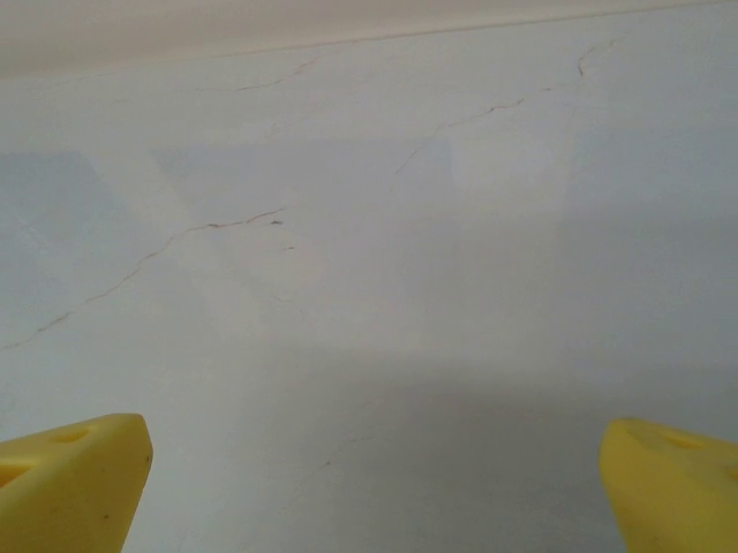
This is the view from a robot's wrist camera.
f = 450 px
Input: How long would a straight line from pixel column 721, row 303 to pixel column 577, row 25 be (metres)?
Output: 0.256 metres
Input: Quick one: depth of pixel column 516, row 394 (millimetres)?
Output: 168 millimetres
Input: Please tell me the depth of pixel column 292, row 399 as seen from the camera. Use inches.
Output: 7.3 inches
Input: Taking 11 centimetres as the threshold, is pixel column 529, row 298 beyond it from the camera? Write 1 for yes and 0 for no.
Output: 1
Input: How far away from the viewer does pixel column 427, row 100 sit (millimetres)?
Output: 310 millimetres
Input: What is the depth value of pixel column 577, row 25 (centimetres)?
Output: 33.5 centimetres
